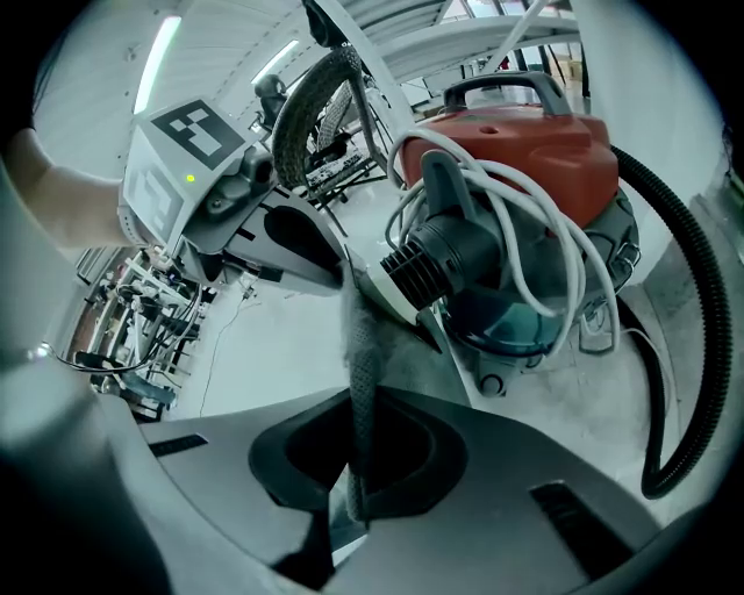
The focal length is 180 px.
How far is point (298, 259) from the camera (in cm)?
13.3
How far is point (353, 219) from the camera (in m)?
1.04
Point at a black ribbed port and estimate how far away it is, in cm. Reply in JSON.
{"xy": [416, 276], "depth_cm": 11.3}
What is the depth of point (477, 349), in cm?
30.6
